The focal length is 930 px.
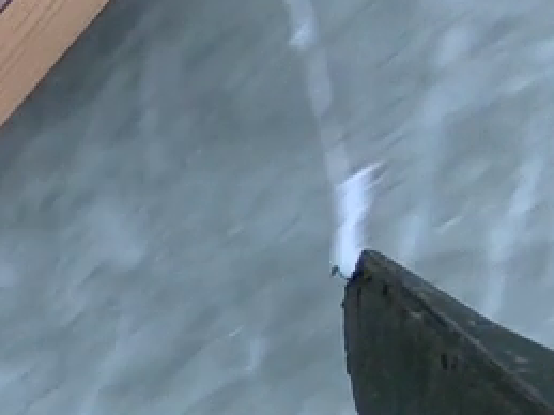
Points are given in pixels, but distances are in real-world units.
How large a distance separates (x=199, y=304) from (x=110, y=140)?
4.7cm

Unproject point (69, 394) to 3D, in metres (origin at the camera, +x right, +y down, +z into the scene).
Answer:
(-0.049, 0.044, 0.217)

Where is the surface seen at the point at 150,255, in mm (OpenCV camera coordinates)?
(-30, 11, 215)

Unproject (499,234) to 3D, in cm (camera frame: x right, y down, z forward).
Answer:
(5.6, 0.6, 24.9)

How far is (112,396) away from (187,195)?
52 millimetres

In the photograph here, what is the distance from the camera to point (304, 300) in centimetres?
23.3

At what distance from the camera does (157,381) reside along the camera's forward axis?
0.224 m

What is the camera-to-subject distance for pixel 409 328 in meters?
0.120

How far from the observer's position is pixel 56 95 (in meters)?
0.196

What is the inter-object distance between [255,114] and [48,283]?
0.201 ft

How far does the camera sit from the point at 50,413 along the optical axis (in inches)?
8.51

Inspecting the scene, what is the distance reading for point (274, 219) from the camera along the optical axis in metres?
0.224

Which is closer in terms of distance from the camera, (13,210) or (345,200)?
(13,210)

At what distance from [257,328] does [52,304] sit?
0.052 meters

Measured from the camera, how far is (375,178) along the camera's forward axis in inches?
9.09

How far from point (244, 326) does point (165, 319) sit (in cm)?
2.0

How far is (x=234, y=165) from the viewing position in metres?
0.216

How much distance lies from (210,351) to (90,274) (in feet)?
0.121

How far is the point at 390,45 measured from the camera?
222 millimetres
